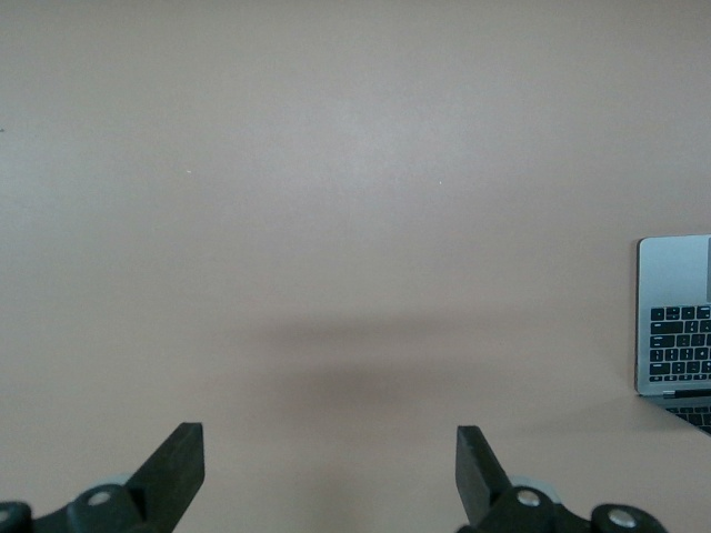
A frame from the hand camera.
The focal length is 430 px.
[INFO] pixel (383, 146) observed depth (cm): 55.1
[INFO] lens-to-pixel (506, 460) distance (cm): 59.3
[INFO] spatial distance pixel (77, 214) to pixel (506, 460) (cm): 67.7
